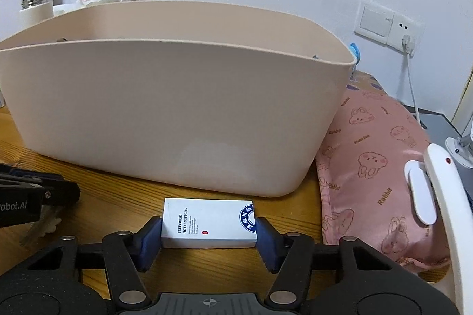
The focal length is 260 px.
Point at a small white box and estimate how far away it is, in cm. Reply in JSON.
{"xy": [207, 227], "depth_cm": 14.3}
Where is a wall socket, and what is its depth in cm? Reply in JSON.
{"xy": [389, 23], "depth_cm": 40.1}
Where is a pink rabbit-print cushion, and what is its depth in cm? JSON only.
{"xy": [378, 170], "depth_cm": 14.5}
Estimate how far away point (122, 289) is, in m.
0.060
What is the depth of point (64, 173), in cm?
19.8
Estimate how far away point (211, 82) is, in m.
0.117
